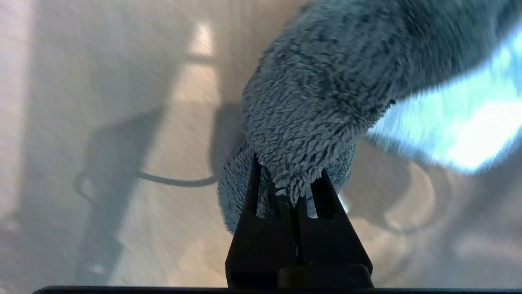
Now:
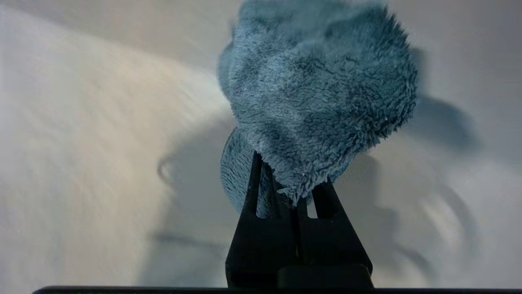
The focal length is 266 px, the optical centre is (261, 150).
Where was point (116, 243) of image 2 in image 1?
out of view
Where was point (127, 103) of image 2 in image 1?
out of view
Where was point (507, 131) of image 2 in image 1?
out of view
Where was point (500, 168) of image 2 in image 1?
out of view
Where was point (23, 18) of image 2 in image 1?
out of view
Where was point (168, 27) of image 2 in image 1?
out of view
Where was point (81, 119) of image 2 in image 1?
out of view
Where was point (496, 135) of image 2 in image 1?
out of view
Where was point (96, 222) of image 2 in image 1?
out of view
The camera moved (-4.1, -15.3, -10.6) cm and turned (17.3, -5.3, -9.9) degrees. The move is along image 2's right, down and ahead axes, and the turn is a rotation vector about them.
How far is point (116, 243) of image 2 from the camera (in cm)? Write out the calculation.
Same point in image 1: out of view, so can't triangulate
Depth by eye ≈ 32.3 cm
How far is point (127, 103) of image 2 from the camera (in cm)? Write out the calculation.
Same point in image 1: out of view, so can't triangulate
Depth by eye ≈ 27.1 cm
